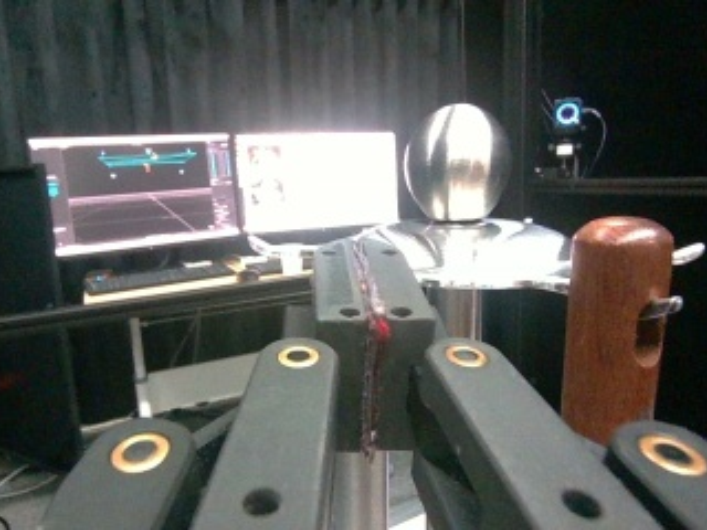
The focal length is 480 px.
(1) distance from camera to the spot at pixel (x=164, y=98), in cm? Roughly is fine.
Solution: approx. 185 cm
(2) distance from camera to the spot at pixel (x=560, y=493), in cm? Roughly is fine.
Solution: approx. 5 cm
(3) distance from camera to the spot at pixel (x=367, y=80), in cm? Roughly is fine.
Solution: approx. 231 cm
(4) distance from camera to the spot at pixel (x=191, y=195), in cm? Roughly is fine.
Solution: approx. 154 cm
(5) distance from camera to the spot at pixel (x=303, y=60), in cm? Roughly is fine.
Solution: approx. 213 cm
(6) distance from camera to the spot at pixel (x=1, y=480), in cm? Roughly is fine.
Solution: approx. 161 cm
